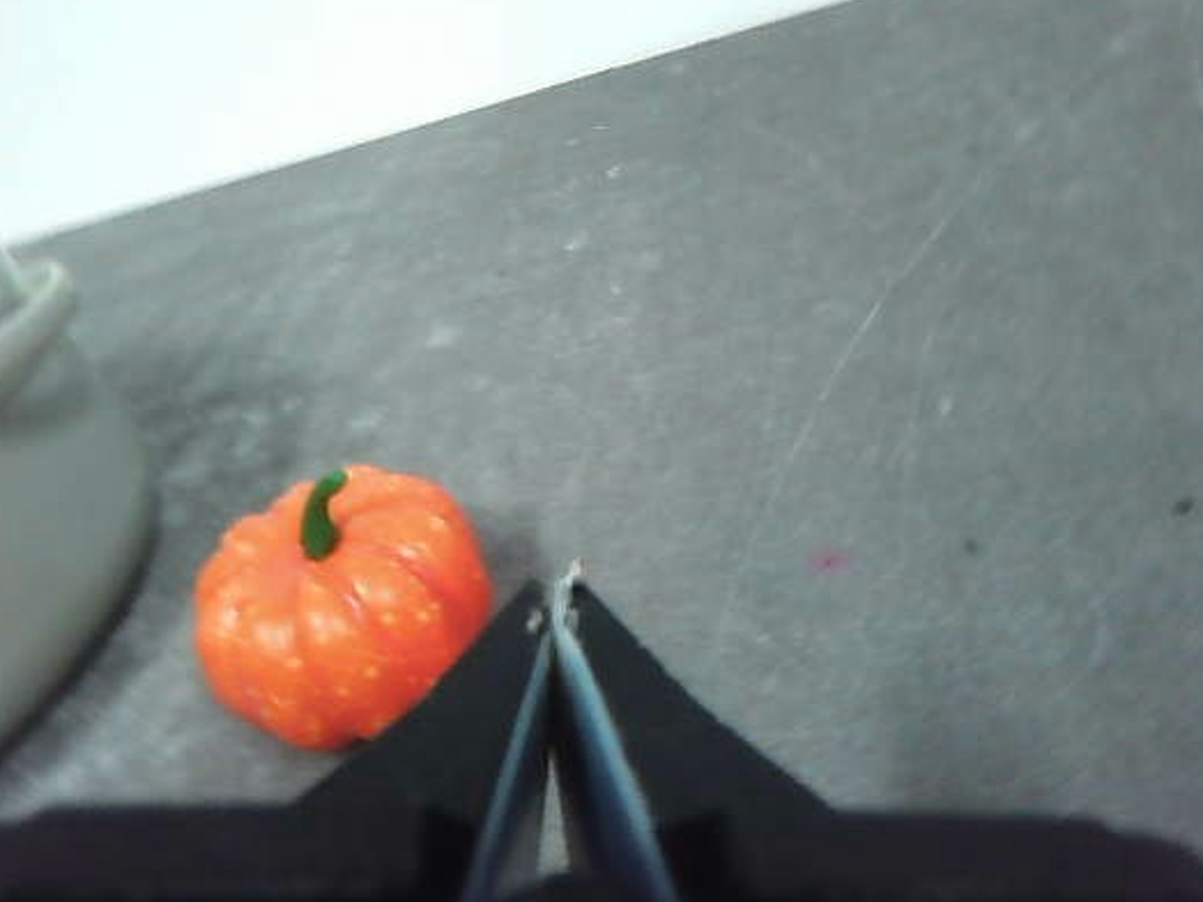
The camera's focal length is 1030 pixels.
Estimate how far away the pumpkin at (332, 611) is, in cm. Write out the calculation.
Physical size: about 8.2 cm
Edge pixels: (210, 689), (470, 525)
Apparent size = sqrt((470 - 210)^2 + (689 - 525)^2) = 307 px
Distance = focal length * physical size / apparent size = 1030 * 8.2 / 307 = 27.5 cm
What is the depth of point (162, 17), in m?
0.75
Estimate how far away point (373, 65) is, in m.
0.76
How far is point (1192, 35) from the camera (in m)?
0.48
